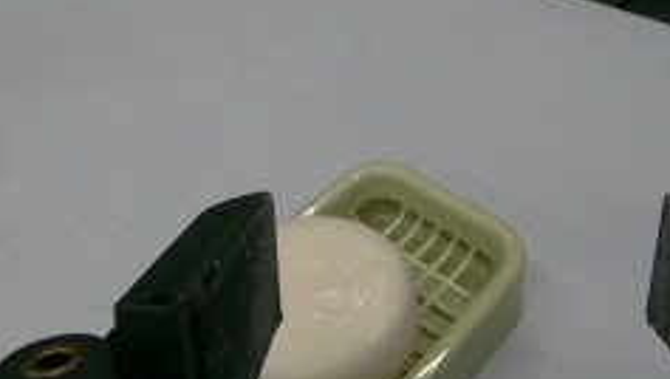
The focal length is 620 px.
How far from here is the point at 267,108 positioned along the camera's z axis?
0.344 m

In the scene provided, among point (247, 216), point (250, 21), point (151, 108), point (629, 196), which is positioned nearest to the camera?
point (247, 216)

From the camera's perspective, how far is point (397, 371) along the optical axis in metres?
0.187

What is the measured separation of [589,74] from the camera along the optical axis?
0.329 meters

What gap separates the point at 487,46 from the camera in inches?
14.08

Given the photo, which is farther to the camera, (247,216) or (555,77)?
(555,77)

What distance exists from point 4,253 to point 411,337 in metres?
0.202

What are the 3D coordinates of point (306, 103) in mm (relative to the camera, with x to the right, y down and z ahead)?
(-14, -47, 342)

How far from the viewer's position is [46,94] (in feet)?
1.239

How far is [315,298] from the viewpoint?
0.623 ft

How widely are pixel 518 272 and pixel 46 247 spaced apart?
0.690 ft

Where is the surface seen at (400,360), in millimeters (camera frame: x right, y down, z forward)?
(20, 53, 186)

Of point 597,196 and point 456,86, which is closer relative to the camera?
point 597,196

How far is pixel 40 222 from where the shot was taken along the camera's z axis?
1.003 ft

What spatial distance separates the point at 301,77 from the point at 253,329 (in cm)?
28.2

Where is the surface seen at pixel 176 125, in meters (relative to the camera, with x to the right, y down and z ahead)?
(-0.083, -0.034, 0.343)

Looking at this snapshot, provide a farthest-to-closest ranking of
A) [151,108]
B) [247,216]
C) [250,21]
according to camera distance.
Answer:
[250,21] → [151,108] → [247,216]

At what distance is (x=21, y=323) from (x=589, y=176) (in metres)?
0.254

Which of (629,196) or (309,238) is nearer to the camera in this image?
(309,238)

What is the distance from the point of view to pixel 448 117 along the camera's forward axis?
0.319 m

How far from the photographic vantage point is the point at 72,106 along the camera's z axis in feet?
1.205

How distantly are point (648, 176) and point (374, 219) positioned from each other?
132mm

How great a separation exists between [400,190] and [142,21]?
0.832ft
